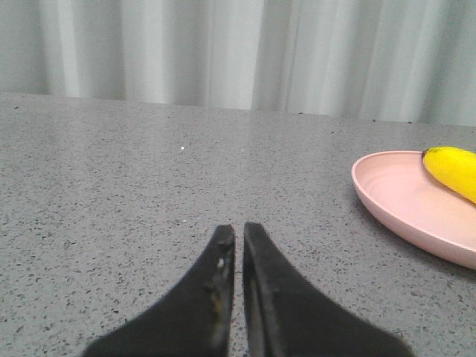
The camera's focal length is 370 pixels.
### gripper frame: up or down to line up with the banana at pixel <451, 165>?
down

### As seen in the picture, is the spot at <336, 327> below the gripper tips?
yes

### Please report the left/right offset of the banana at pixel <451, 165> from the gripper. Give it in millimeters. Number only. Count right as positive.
212

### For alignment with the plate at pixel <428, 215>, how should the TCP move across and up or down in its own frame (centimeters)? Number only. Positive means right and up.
(17.3, -8.7)

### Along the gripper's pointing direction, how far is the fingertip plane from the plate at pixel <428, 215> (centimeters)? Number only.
19.3

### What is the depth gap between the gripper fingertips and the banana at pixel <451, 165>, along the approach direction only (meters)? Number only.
0.238

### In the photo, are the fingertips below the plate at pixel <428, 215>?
yes

